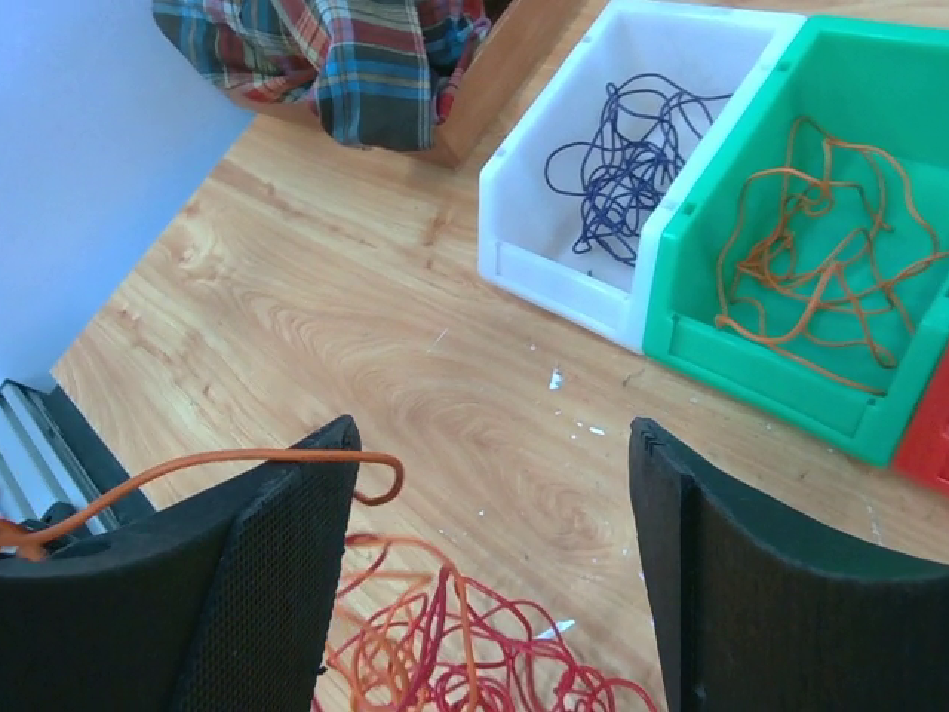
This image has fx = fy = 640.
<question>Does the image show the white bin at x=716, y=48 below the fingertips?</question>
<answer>no</answer>
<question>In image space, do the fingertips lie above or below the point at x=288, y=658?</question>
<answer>above</answer>
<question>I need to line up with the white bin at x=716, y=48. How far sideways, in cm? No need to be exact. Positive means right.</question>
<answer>11</answer>
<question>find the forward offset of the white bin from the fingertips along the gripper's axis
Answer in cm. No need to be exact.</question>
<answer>28</answer>
